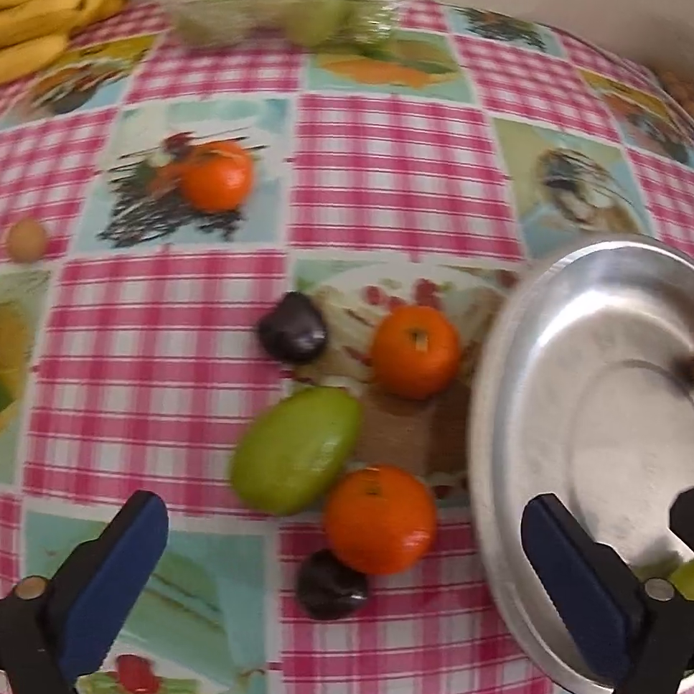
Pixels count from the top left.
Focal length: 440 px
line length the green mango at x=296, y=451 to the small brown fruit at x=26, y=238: 181 mm
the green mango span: 55 mm
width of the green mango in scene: 36 mm
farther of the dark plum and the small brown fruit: the small brown fruit
